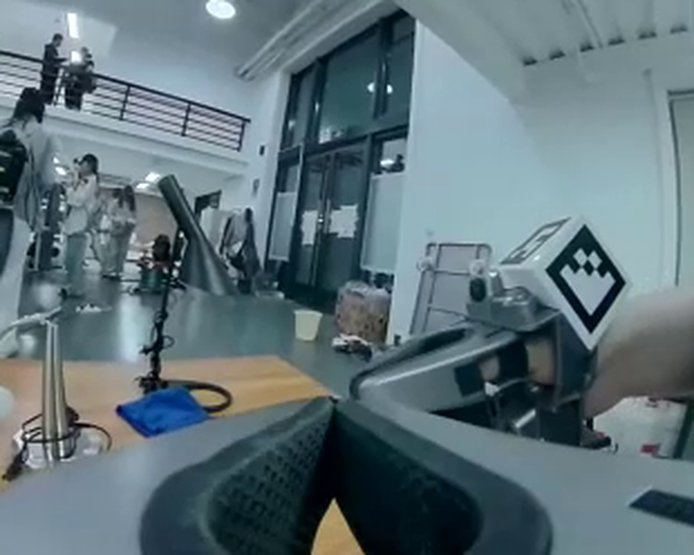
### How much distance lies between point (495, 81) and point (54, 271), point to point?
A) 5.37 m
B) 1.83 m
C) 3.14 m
A

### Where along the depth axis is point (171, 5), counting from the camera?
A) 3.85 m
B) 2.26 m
A

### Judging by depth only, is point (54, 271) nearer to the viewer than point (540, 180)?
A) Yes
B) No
B

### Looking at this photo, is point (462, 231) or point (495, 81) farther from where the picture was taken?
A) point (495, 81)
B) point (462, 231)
B

